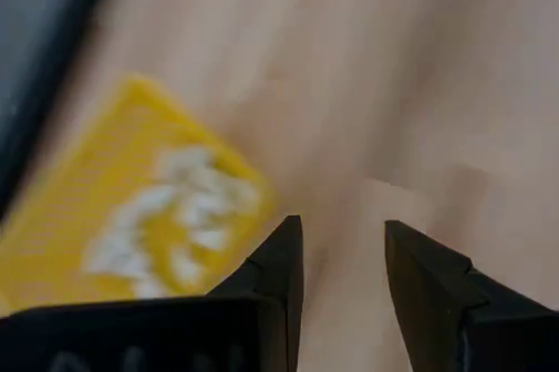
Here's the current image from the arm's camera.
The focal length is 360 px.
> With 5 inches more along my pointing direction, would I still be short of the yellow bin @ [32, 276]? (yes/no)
no
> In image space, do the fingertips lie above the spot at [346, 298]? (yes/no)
yes
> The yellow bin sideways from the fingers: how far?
7.5 inches left
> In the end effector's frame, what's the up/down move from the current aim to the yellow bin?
2.9 inches down
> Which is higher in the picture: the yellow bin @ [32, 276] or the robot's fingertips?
the robot's fingertips
